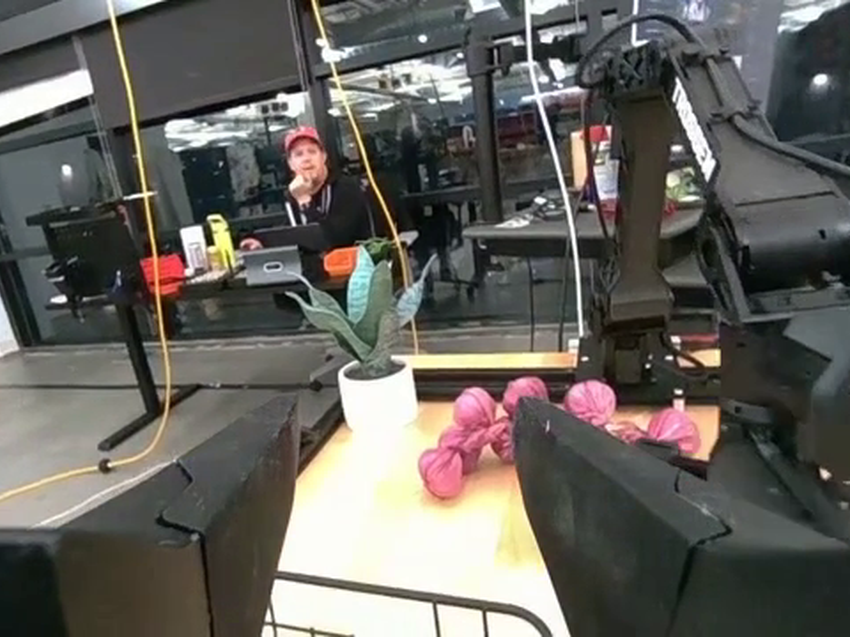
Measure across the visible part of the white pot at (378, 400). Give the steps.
Actual size ≈ 10.8 cm
Edges: (340, 396), (415, 396)
Size in pixels = 415 - 340 = 75 px
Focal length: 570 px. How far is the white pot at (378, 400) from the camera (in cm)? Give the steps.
Depth = focal length × actual size / size in pixels = 570 × 10.8 / 75 = 82.1 cm
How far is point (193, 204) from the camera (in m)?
4.33
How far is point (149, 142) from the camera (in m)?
4.32
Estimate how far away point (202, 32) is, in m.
3.90
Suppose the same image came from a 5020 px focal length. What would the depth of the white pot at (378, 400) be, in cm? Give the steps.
Depth = focal length × actual size / size in pixels = 5020 × 10.8 / 75 = 722.9 cm
